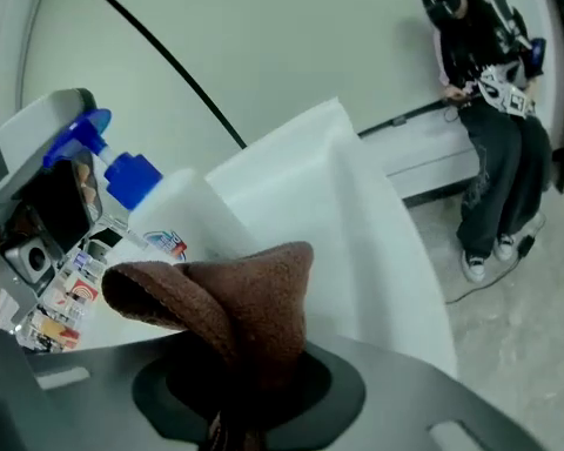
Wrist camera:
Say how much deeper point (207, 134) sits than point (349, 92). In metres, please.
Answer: 0.15
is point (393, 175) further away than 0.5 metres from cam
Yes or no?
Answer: yes
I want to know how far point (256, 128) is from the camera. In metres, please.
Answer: 0.88
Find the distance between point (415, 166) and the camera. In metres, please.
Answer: 0.74
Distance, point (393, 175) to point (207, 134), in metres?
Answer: 0.99
